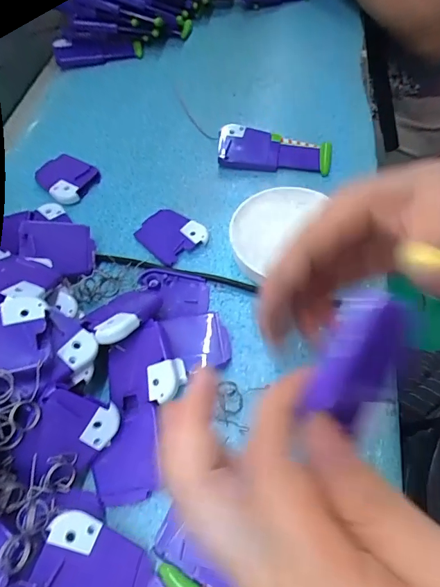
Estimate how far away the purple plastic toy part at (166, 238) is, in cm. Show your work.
Edge pixels: (153, 213), (193, 250)
Actual span ≈ 5.1 cm
Span in the image = sqrt((193 - 153)^2 + (250 - 213)^2) = 54 px
Focal length ≈ 390 px
Distance = focal length * actual span / span in the image = 390 * 5.1 / 54 = 36.8 cm
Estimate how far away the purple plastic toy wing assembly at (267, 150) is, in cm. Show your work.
Edge pixels: (218, 143), (331, 160)
Actual span ≈ 12.2 cm
Span in the image = sqrt((331 - 218)^2 + (160 - 143)^2) = 114 px
Distance = focal length * actual span / span in the image = 390 * 12.2 / 114 = 41.7 cm
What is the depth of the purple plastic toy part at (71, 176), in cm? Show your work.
Edge pixels: (88, 163), (53, 199)
Actual span ≈ 5.3 cm
Span in the image = sqrt((88 - 53)^2 + (199 - 163)^2) = 50 px
Distance = focal length * actual span / span in the image = 390 * 5.3 / 50 = 41.3 cm
